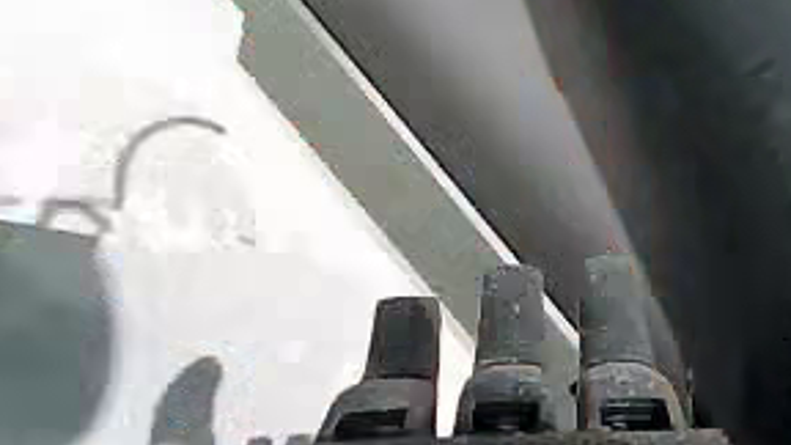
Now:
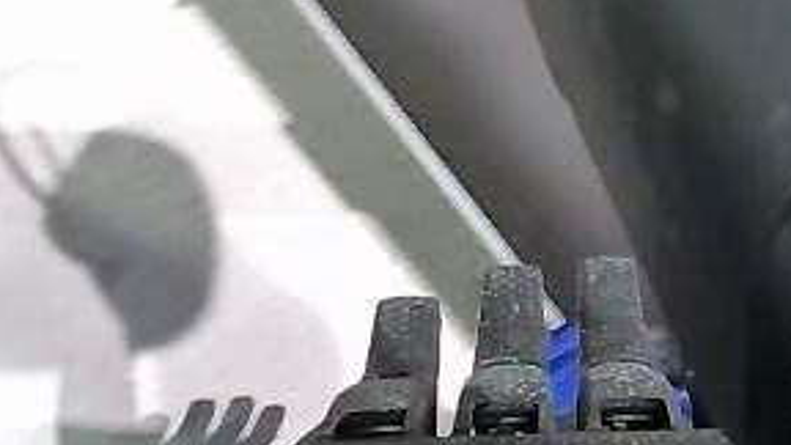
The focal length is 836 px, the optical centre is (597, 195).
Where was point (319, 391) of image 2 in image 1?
out of view
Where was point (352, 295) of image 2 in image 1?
out of view
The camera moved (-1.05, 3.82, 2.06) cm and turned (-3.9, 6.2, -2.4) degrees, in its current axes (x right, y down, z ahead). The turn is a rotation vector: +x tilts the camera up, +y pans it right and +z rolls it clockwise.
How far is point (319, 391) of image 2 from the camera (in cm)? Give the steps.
Match in image 1: out of view, so can't triangulate
Estimated depth ≈ 61.9 cm
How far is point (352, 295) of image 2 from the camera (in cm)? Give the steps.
Match in image 1: out of view, so can't triangulate
Estimated depth ≈ 65.0 cm
